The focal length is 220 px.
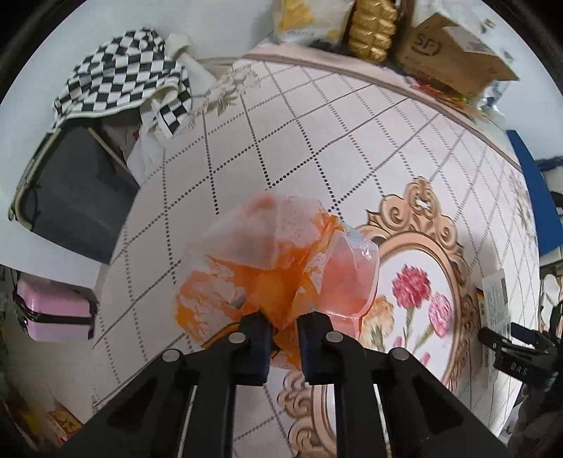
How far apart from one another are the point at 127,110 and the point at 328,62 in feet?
2.22

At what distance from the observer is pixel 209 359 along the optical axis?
0.210ft

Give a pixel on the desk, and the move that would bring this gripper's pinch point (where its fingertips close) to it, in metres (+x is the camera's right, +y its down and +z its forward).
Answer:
[316, 140], offset (0.039, -0.146, 0.095)

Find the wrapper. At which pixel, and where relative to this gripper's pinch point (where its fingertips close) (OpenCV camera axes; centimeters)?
(277,267), offset (-0.2, -2.0, -2.3)

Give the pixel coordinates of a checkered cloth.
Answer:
(127, 81)

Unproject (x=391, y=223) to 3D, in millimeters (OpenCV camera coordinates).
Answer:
(110, -16, 200)

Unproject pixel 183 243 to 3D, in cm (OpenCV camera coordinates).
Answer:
(-9.5, 0.4, 19.2)

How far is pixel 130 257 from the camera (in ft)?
0.61

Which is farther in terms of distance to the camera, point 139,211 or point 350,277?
point 139,211

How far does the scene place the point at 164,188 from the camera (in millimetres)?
207

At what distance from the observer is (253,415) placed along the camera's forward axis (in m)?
0.15

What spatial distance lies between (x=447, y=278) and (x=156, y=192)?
33.5 cm

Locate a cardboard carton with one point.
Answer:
[454, 53]

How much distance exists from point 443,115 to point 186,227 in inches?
17.53

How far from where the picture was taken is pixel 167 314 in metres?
0.17

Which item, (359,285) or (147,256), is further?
(147,256)

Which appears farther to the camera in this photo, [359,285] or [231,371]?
[359,285]

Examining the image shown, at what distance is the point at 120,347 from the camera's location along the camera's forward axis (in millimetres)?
159

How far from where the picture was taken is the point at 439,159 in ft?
0.75

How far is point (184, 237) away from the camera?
0.19m

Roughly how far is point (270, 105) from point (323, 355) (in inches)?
10.92
